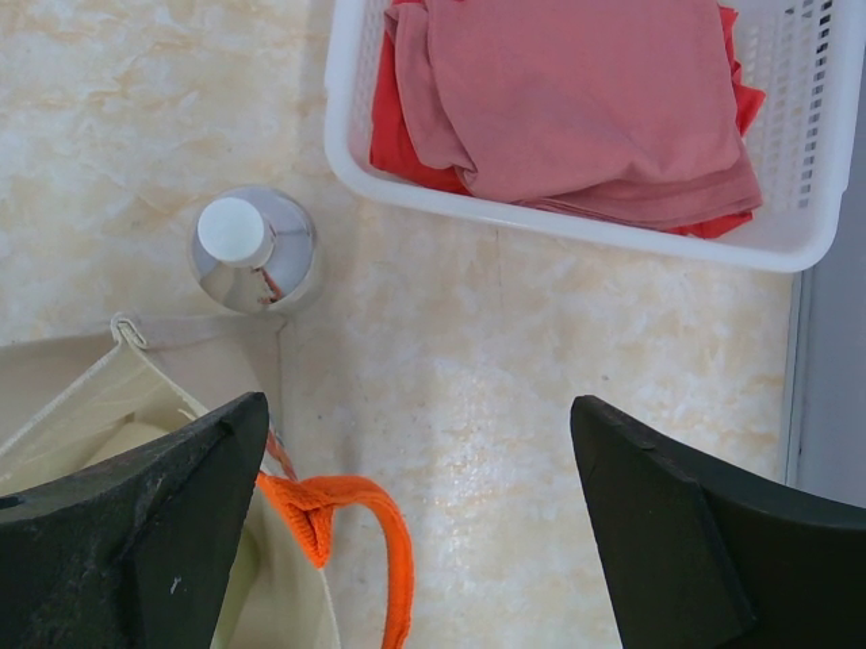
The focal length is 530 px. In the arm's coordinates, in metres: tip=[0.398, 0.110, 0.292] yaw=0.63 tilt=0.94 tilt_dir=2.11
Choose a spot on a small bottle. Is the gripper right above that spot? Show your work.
Small bottle: at (253, 237)
Going straight down, the gripper lands at: (377, 375)
Error right in the image ≈ -0.067 m
Error up in the image ≈ 0.068 m
Image right, in the arm's axes = (cos(yaw), sin(yaw)) = (cos(0.63), sin(0.63)) = (0.808, 0.589)
Image up, in the arm's axes = (-sin(yaw), cos(yaw)) = (-0.589, 0.808)
Move = error right · image right + error up · image up = -0.067 · (0.808, 0.589) + 0.068 · (-0.589, 0.808) = (-0.094, 0.015) m
New position = tip + move = (0.398, 0.110) + (-0.094, 0.015) = (0.304, 0.125) m
Length of the move = √((-0.094)² + 0.015²) = 0.095 m
Lined up (within 0.02 m)? 0.095 ≥ 0.02, so no
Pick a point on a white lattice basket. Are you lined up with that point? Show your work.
White lattice basket: at (799, 46)
Going straight down, the gripper lands at: (377, 375)
Error right in the image ≈ 0.305 m
Error up in the image ≈ 0.249 m
Image right, in the arm's axes = (cos(yaw), sin(yaw)) = (cos(0.63), sin(0.63)) = (0.808, 0.589)
Image up, in the arm's axes = (-sin(yaw), cos(yaw)) = (-0.589, 0.808)
Move = error right · image right + error up · image up = 0.305 · (0.808, 0.589) + 0.249 · (-0.589, 0.808) = (0.100, 0.381) m
New position = tip + move = (0.398, 0.110) + (0.100, 0.381) = (0.498, 0.491) m
Length of the move = √(0.100² + 0.381²) = 0.394 m
Lined up (within 0.02 m)? 0.394 ≥ 0.02, so no
